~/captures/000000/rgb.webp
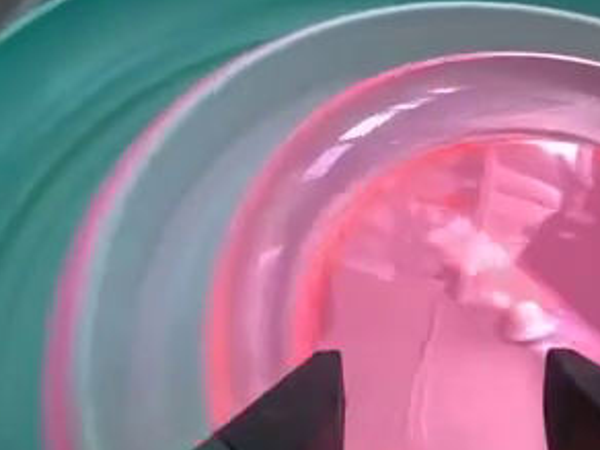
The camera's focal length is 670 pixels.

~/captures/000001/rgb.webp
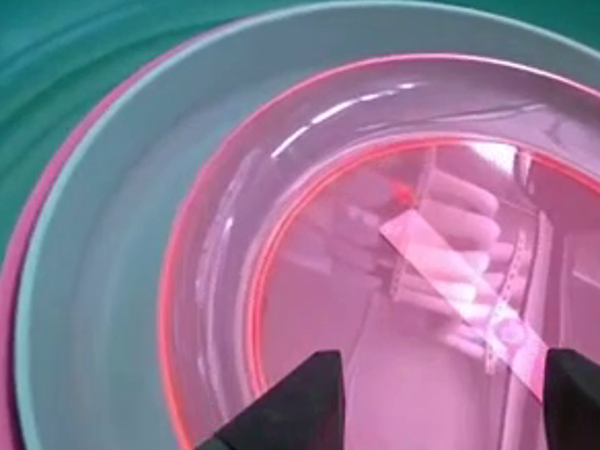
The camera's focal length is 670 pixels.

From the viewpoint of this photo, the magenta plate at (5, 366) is 0.121 m away.
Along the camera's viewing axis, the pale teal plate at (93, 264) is 0.138 m out.
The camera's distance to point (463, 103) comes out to 0.174 m.
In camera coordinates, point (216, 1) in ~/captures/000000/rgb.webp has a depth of 0.194 m.
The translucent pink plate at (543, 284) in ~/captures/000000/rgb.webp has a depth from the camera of 0.149 m.
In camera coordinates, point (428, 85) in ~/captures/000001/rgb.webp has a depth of 0.174 m.
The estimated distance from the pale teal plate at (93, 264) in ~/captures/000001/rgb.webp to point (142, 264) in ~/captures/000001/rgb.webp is 0.010 m.
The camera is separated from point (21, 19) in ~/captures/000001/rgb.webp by 0.173 m.
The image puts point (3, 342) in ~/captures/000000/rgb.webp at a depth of 0.147 m.
